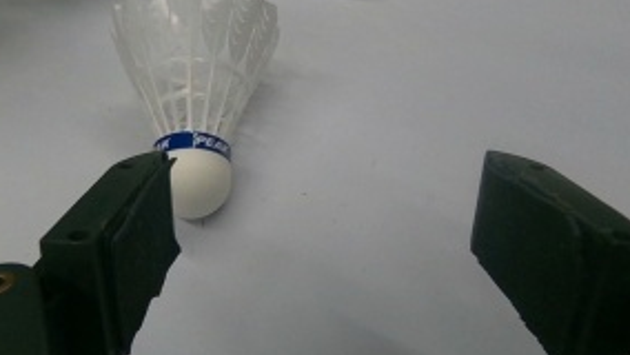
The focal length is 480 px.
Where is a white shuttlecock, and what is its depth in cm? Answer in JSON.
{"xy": [196, 29], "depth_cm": 15.8}
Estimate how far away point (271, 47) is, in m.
0.179
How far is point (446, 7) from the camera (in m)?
0.226
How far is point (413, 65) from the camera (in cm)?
20.1
